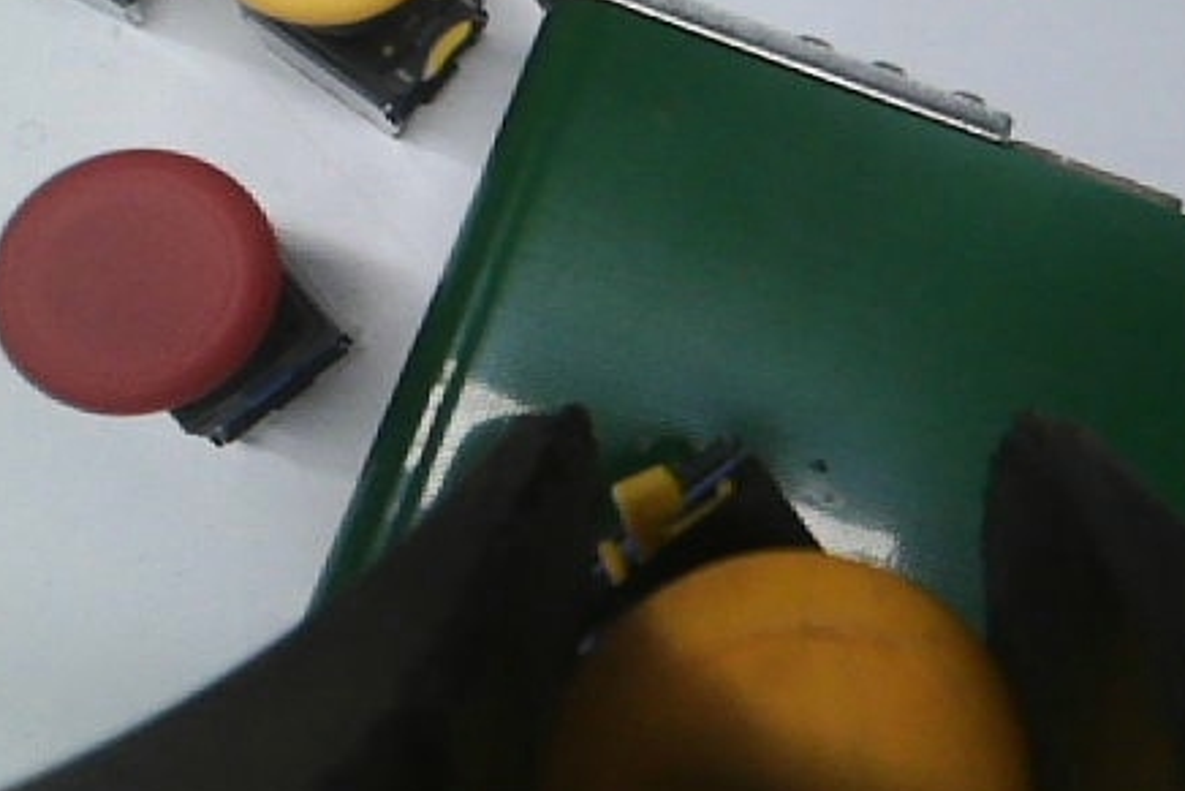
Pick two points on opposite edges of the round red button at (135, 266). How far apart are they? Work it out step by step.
Real size ≈ 3.7 cm
Endpoints: (135, 150), (135, 411)
Size in pixels = 411 - 150 = 261 px
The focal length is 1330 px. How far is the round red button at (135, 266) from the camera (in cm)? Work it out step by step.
Depth = focal length × real size / size in pixels = 1330 × 3.7 / 261 = 18.9 cm
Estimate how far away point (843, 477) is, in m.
0.208
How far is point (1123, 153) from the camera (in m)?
0.300
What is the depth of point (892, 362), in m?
0.213
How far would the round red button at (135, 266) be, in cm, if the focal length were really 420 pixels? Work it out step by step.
Depth = focal length × real size / size in pixels = 420 × 3.7 / 261 = 6.0 cm
